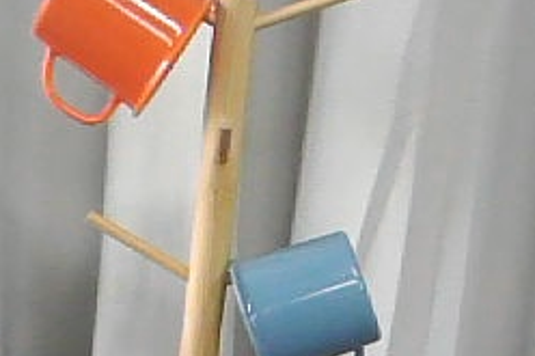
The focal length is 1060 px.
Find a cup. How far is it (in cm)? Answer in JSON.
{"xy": [300, 294], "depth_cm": 56.1}
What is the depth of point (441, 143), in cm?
69.3
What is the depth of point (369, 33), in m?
0.68
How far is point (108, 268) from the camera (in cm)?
75.2
